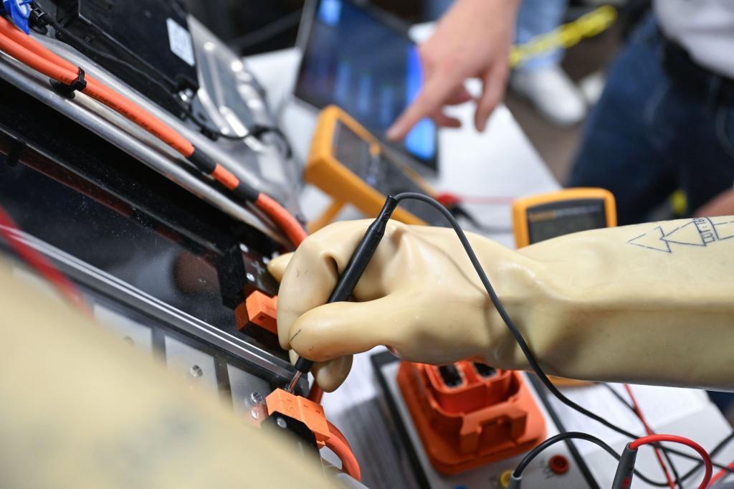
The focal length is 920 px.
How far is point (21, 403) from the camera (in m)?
0.548
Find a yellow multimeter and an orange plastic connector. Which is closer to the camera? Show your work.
Yellow multimeter: at (562, 222), depth ≈ 98.1 cm
Orange plastic connector: at (469, 415), depth ≈ 83.1 cm
Comparison: 83.1 < 98.1
Closer: orange plastic connector
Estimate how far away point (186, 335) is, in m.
0.710
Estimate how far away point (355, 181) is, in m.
1.055
